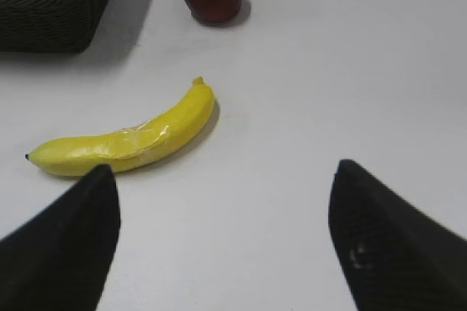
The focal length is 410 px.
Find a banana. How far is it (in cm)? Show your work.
Pixel: (131, 147)
Endpoints: (51, 173), (214, 103)
Size in pixels = sqrt((214 - 51)^2 + (173 - 103)^2) = 177 px
Physical size ≈ 15.6 cm
Distance from the camera = focal length * physical size / size in pixels = 410 * 15.6 / 177 = 36.1 cm
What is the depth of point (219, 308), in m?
0.302
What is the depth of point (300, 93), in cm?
42.1
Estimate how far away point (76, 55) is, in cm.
47.2
